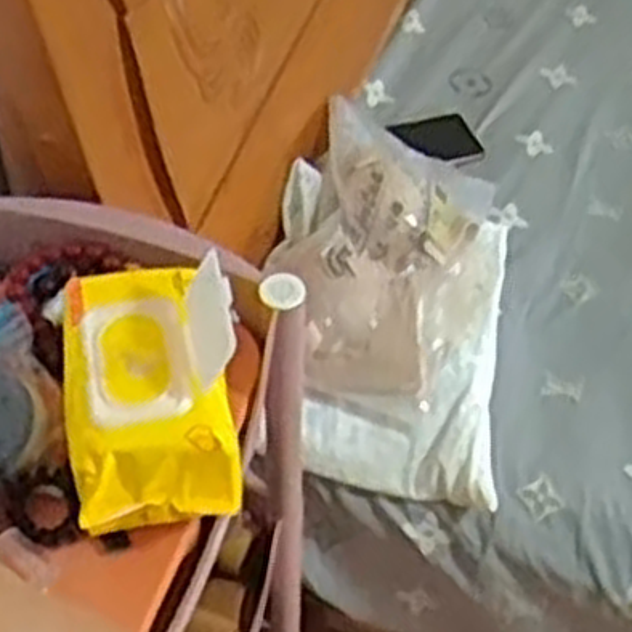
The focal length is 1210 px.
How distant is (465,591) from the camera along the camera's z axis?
1209 millimetres

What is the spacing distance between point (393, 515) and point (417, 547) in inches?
1.66

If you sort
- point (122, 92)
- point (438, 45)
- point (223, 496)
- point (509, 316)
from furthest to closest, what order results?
point (438, 45) > point (509, 316) > point (122, 92) > point (223, 496)

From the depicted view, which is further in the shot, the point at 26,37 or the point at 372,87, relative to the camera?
the point at 372,87

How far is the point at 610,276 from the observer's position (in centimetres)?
136.6

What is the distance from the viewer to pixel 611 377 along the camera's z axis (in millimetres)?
1282

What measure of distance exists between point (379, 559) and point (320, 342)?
0.25 metres

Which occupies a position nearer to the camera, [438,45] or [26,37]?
[26,37]

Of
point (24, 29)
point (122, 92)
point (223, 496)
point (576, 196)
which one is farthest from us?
point (576, 196)

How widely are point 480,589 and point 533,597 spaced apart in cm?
5.5

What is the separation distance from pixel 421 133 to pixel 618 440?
19.52 inches

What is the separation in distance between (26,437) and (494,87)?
94.3cm

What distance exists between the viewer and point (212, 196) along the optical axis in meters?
1.09

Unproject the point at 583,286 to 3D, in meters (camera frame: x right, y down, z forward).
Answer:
(0.303, -0.034, 1.352)

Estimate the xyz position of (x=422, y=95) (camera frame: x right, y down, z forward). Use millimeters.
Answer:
(137, -283, 1542)

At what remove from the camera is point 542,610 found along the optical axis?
119.0cm

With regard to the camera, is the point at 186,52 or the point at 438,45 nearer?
the point at 186,52

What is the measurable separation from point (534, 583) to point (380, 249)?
0.36 meters

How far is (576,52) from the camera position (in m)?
1.66

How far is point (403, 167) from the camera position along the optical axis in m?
1.27

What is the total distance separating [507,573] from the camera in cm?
117.7

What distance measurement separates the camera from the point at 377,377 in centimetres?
116.6

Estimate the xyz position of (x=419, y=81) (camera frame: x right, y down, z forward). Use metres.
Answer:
(0.135, -0.306, 1.562)
